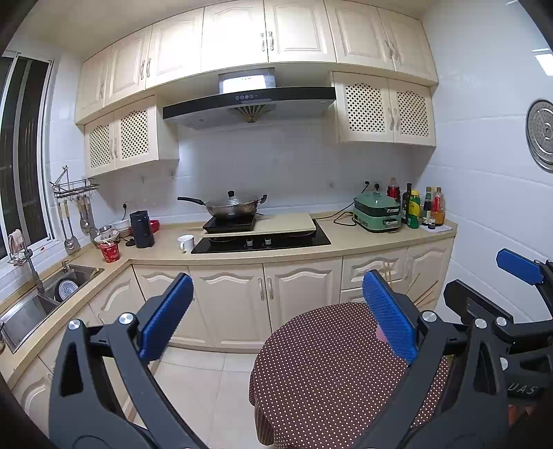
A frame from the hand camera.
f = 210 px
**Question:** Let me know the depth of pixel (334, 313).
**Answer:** 67.9 cm

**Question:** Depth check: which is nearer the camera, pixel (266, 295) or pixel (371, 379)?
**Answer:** Pixel (371, 379)

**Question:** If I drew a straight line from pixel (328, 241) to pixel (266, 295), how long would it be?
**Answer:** 43.2 cm

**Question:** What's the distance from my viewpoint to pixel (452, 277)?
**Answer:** 101.0 cm

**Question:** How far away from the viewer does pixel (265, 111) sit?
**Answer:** 117.7 cm

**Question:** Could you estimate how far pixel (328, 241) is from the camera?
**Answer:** 110.3 cm

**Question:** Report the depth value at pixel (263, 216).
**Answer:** 140.8 cm

